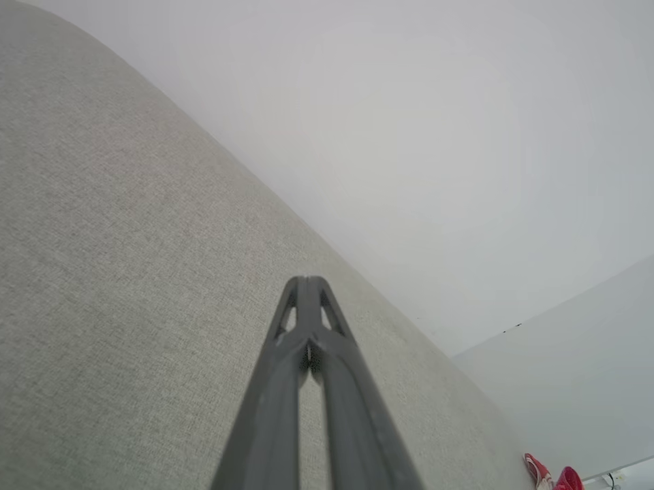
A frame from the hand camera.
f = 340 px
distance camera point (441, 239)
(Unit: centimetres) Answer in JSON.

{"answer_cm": 68}

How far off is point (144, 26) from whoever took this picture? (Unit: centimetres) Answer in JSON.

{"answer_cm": 46}

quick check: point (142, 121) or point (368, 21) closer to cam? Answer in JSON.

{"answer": "point (142, 121)"}

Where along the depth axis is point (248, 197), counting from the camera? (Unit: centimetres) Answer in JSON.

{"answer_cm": 37}

